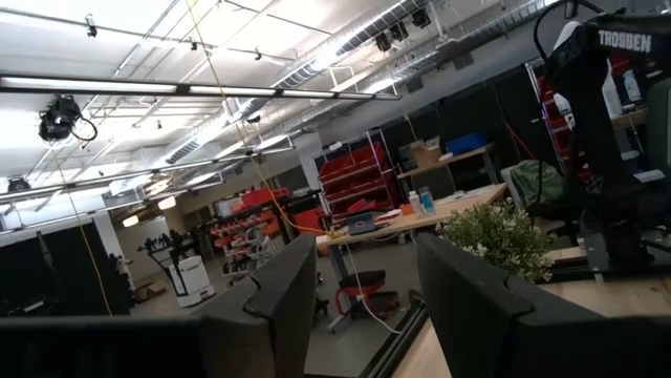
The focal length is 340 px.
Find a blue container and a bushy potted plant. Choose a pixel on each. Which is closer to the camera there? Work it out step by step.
Blue container: at (474, 141), depth ≈ 479.3 cm
Bushy potted plant: at (493, 230), depth ≈ 53.0 cm
Depths: 53.0 < 479.3
Answer: bushy potted plant
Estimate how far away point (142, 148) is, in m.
5.259
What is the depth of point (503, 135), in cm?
466.0
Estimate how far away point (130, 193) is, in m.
5.119
